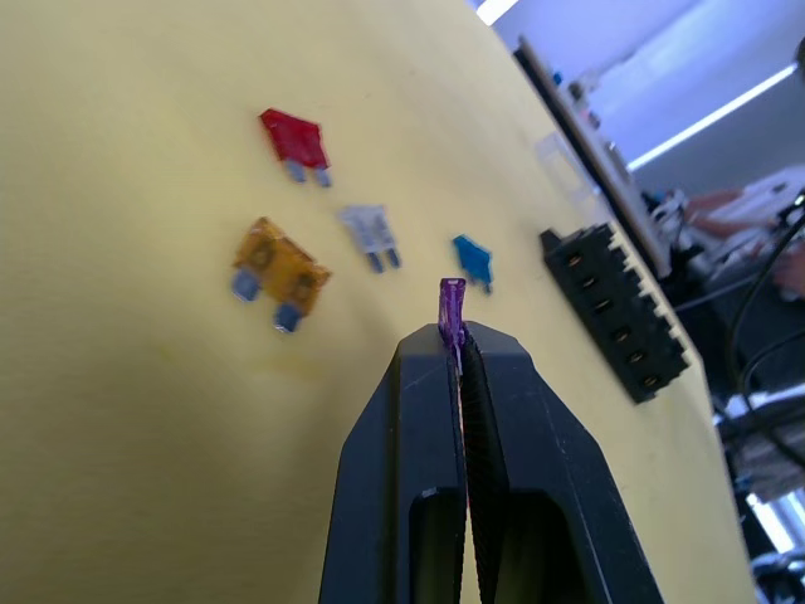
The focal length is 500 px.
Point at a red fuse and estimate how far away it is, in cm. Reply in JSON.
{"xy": [294, 140], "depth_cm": 14.5}
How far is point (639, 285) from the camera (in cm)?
29.1
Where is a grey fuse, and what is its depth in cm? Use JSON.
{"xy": [371, 232], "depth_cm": 15.4}
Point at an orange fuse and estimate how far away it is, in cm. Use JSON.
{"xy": [281, 268], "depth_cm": 11.2}
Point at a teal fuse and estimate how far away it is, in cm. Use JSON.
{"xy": [472, 258], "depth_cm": 20.1}
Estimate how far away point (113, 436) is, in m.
0.075
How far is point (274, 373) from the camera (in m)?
0.100
